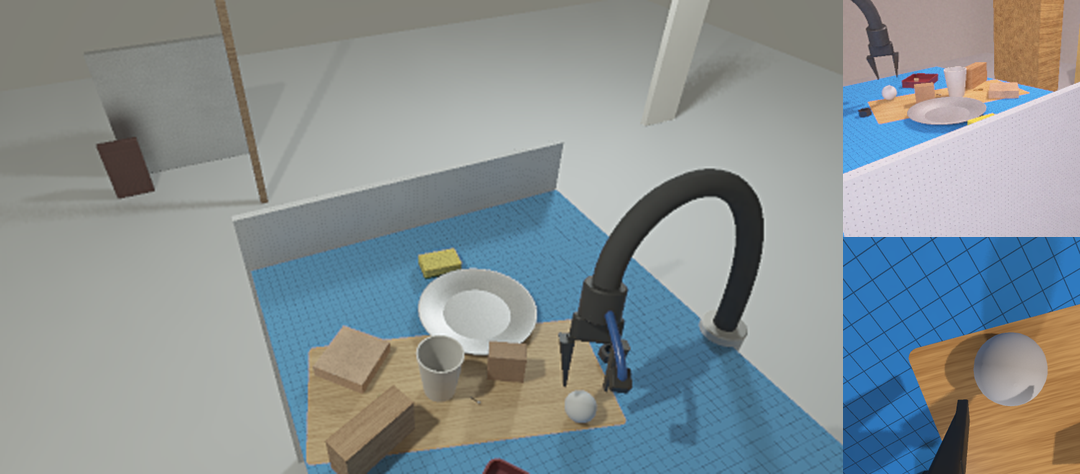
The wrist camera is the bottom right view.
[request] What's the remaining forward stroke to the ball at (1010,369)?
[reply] 1.4 inches.
